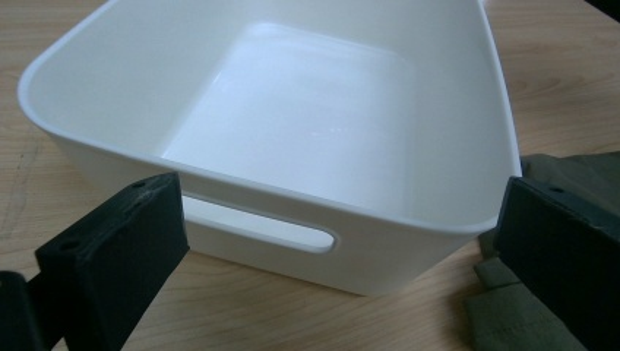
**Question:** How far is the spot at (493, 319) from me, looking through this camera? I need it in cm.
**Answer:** Around 16.7 cm.

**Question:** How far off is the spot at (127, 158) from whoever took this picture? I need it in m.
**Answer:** The spot at (127, 158) sits about 0.103 m away.

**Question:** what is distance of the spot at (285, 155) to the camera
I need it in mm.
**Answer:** Estimated at 237 mm.

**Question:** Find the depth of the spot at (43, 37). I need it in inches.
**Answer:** Looks like 11.4 in.

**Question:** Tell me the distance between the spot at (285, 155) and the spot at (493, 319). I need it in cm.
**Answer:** Best guess: 16.3 cm.

